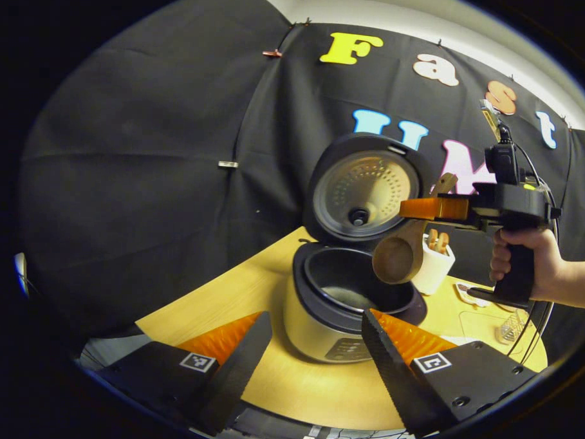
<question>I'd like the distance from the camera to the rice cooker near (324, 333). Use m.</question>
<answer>Maybe 0.222 m.</answer>
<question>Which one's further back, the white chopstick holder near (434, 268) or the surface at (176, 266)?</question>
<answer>the surface at (176, 266)</answer>
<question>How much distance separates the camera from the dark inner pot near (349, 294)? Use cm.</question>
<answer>42.2 cm, roughly.</answer>
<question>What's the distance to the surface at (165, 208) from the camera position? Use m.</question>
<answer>0.668 m from the camera.</answer>
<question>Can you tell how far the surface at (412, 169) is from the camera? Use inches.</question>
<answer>Roughly 12.2 in.</answer>
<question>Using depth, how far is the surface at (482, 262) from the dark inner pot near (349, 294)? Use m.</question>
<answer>Roughly 0.803 m.</answer>
